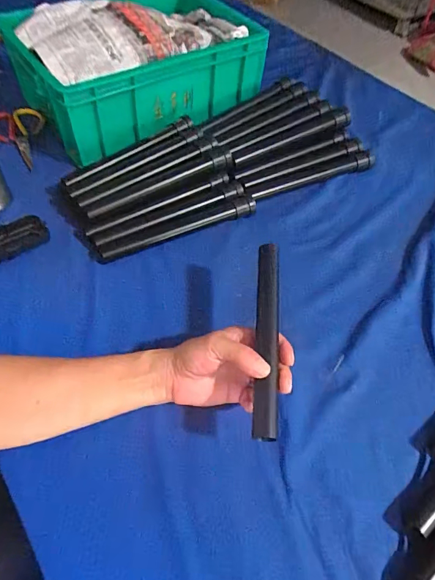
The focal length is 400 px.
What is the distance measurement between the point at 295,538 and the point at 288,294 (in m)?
0.286

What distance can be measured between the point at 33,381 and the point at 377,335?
1.365 feet

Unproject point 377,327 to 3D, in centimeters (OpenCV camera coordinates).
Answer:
(21.3, 5.1, 53.5)

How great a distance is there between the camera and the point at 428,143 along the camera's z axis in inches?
30.69

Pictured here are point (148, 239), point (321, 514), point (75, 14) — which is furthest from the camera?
point (75, 14)

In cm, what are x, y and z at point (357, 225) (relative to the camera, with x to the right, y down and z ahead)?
(22.2, -10.3, 63.7)

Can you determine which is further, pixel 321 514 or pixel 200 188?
pixel 200 188

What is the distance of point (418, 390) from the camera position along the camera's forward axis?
1.560ft

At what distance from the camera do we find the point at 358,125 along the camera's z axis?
74.3cm

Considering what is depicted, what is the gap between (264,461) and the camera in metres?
0.422

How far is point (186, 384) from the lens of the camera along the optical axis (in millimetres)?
427

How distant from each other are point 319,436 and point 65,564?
279mm

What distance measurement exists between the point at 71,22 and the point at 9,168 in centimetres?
25.6

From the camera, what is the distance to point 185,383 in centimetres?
42.7

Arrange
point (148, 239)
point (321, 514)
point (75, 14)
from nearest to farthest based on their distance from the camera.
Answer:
1. point (321, 514)
2. point (148, 239)
3. point (75, 14)

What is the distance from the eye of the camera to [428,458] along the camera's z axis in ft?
1.400

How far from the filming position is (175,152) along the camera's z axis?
2.067ft

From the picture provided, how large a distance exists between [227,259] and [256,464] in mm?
283

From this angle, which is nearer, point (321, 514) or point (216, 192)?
point (321, 514)

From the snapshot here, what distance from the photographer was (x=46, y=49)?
0.594 metres

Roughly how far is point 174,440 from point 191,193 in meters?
0.365

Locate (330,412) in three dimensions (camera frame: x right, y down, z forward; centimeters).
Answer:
(12.8, 13.9, 45.7)

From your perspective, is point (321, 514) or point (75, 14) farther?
point (75, 14)
